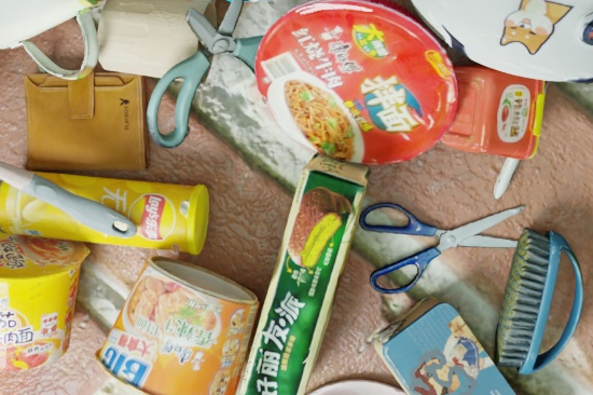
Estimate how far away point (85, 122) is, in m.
1.027
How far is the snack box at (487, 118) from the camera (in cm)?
93.6
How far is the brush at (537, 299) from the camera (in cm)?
95.9
